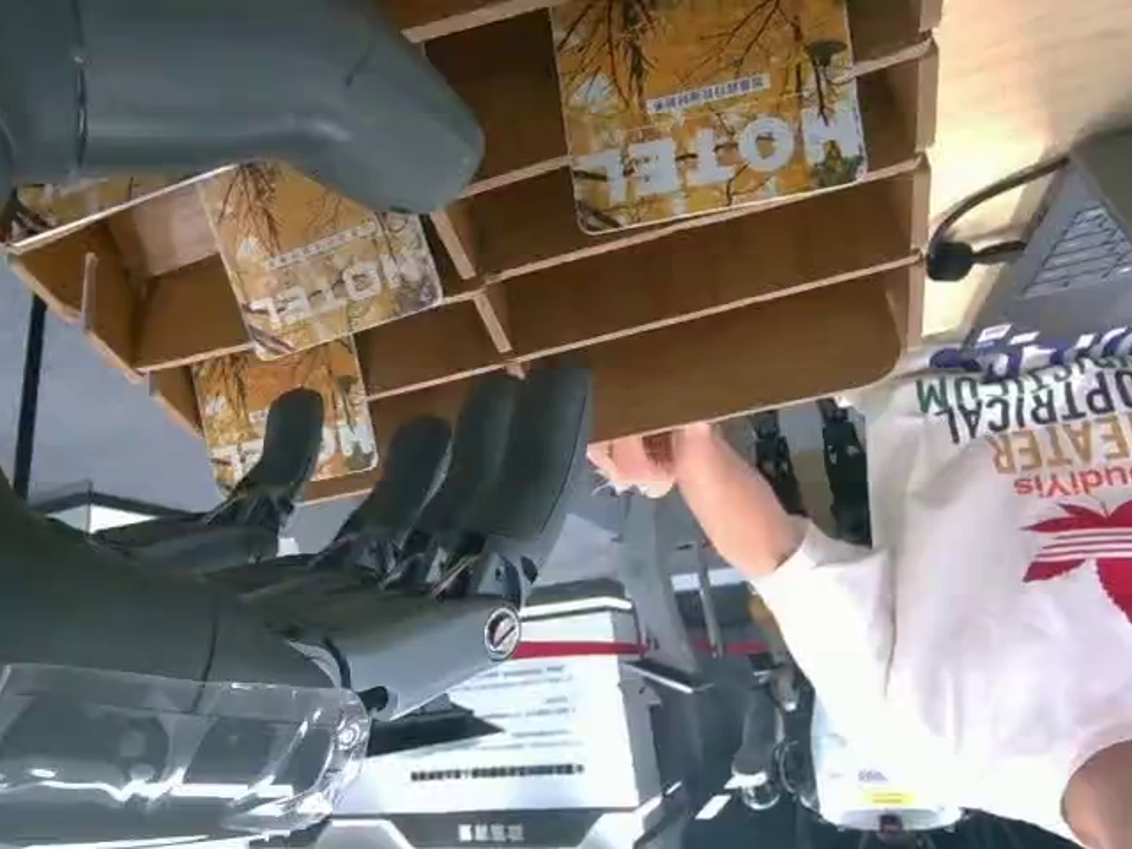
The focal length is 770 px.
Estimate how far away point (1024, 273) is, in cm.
42.1
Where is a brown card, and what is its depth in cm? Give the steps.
Pixel: (706, 84)
Edges: (564, 119), (853, 80)
Size in pixels = √((853 - 564)² + (119 - 80)²) = 292 px
True size ≈ 5.3 cm
Distance from the camera = focal length · true size / size in pixels = 770 · 5.3 / 292 = 14.0 cm
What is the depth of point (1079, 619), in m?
0.703
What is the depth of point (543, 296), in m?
0.200
